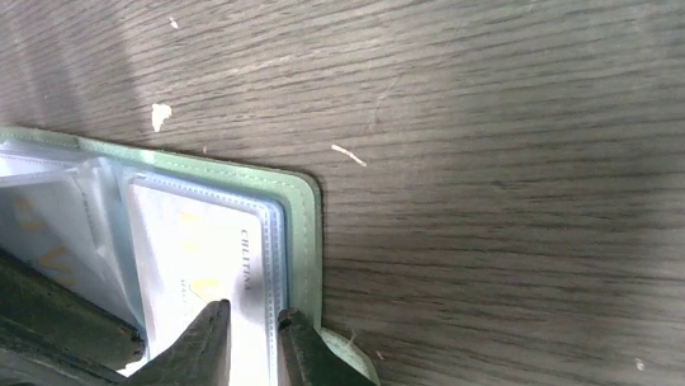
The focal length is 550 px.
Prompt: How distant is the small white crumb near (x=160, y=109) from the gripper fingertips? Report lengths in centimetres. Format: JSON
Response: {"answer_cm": 6.7}

